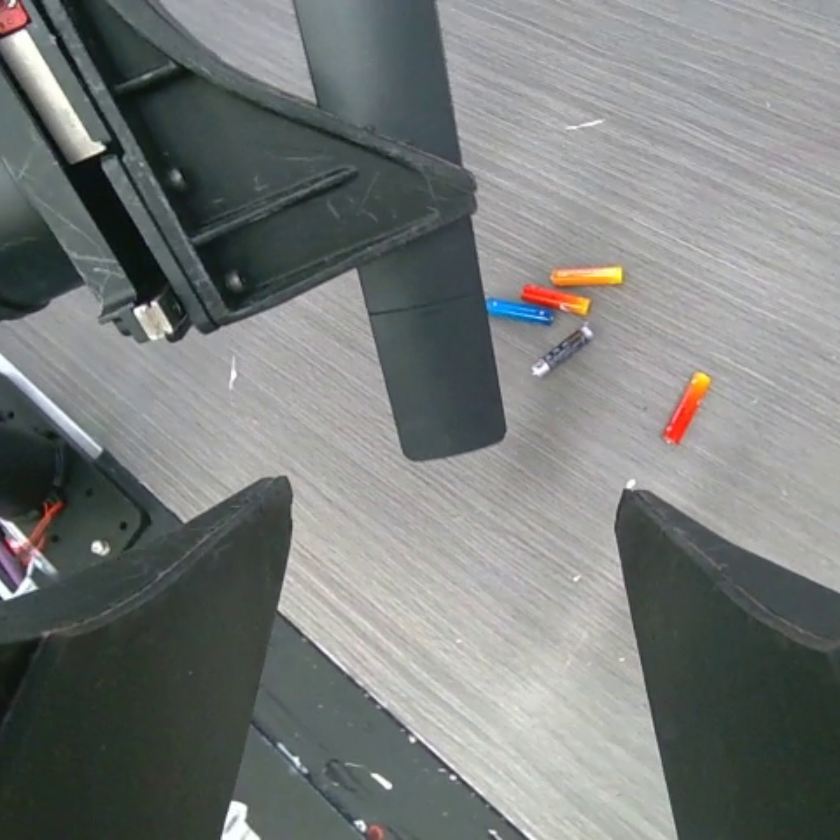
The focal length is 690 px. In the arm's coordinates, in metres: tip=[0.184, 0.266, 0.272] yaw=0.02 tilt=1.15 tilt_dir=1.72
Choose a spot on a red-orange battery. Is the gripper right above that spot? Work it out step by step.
Red-orange battery: at (693, 394)
Spot straight below the gripper: (582, 564)
Gap right in the picture ≈ 0.067 m
Gap up in the picture ≈ 0.093 m
Picture right, in the arm's axes = (cos(yaw), sin(yaw)) = (cos(0.02), sin(0.02)) = (1.000, 0.020)
Picture up, in the arm's axes = (-sin(yaw), cos(yaw)) = (-0.020, 1.000)
Move = gap right × picture right + gap up × picture up = 0.067 × (1.000, 0.020) + 0.093 × (-0.020, 1.000) = (0.065, 0.094) m
Target = tip + move = (0.184, 0.266) + (0.065, 0.094) = (0.249, 0.360) m
Distance to move = √(0.065² + 0.094²) = 0.114 m
Lined up (within 0.02 m)? 0.114 ≥ 0.02, so no
